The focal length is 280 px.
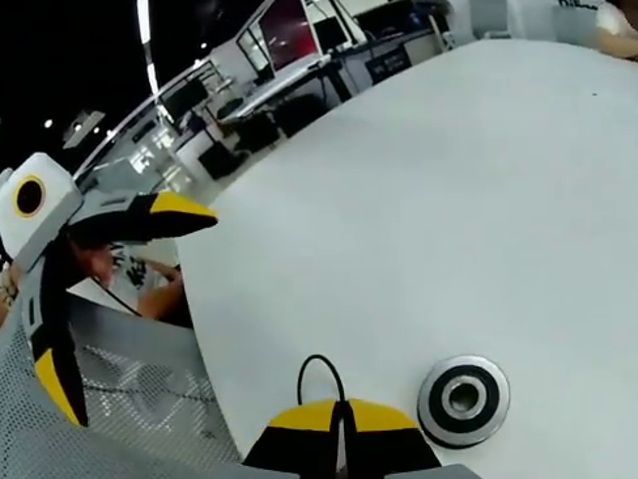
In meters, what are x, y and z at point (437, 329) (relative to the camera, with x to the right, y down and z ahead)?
(0.066, 0.050, 0.139)

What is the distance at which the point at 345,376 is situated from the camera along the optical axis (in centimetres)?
14.6

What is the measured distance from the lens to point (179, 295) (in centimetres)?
77.3

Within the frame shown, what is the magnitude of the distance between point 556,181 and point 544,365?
0.515 ft

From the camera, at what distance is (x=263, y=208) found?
0.361 metres

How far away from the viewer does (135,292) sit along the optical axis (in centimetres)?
64.0

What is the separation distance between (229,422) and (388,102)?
519 millimetres

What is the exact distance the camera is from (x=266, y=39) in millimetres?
722

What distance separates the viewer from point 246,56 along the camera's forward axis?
4.575 m

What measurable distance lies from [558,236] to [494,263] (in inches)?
2.13

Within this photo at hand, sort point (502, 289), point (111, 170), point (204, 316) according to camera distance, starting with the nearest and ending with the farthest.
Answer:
point (502, 289)
point (204, 316)
point (111, 170)

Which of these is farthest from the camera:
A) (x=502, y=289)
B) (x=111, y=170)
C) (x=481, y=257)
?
(x=111, y=170)

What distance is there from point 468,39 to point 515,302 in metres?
2.506

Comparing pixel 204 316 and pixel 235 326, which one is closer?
pixel 235 326

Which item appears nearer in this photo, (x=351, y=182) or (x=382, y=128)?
(x=351, y=182)

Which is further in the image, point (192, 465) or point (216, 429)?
point (216, 429)

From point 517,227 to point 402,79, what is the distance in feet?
1.840

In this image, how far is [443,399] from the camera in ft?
0.311

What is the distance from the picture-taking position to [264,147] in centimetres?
359.8

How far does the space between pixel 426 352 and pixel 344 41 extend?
3.020 meters

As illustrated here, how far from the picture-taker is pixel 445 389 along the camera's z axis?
9.8 centimetres

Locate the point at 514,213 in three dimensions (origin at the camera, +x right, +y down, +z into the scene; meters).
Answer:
(0.141, -0.022, 0.165)

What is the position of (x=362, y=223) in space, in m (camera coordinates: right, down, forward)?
(0.038, -0.014, 0.238)
